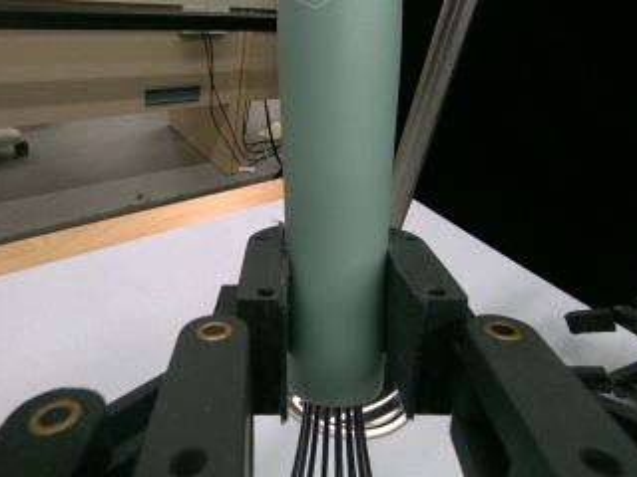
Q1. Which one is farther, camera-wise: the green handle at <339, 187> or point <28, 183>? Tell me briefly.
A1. I think point <28, 183>.

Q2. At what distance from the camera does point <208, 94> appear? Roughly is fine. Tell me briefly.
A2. Point <208, 94> sits about 1605 mm away.

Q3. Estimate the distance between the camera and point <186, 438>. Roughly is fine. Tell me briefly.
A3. The camera is 49 mm from point <186, 438>.

